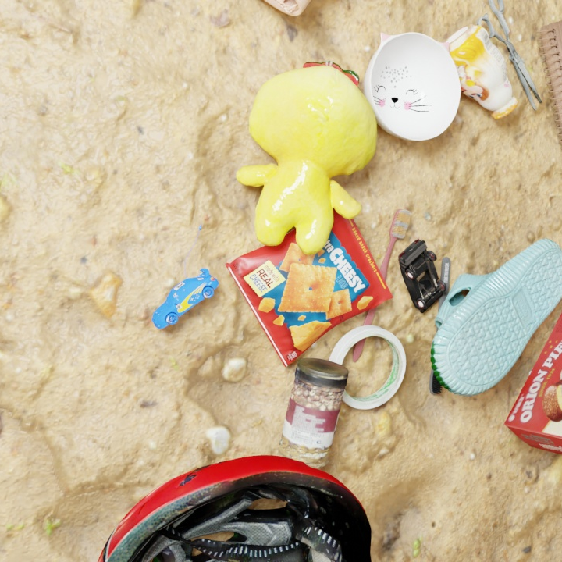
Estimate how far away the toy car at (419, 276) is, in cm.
82.4
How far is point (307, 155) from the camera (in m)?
0.68
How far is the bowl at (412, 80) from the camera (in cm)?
79.6
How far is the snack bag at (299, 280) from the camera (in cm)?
76.7
